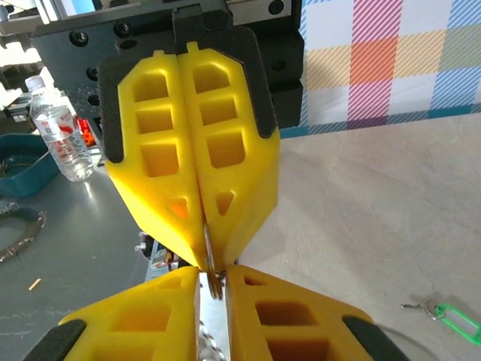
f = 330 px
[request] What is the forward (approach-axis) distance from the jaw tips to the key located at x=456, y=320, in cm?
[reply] 17.8 centimetres
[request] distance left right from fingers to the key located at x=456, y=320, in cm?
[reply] Right: 26.9 centimetres
